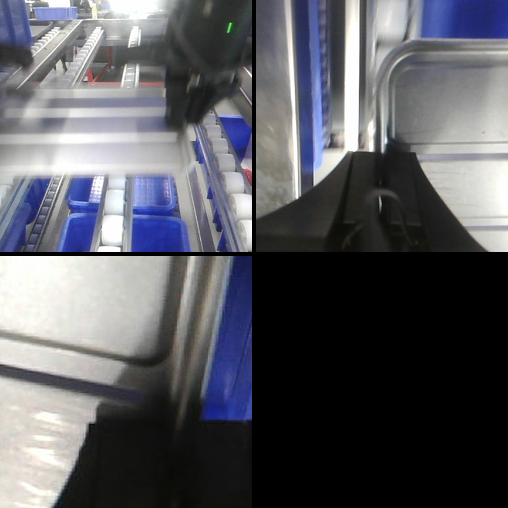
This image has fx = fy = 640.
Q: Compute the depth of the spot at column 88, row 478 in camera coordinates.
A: I'd say 10.0cm.
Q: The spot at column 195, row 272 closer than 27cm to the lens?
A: yes
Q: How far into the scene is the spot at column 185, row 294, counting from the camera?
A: It's 11.6cm away.
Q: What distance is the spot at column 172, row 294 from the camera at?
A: 11.7cm or so.
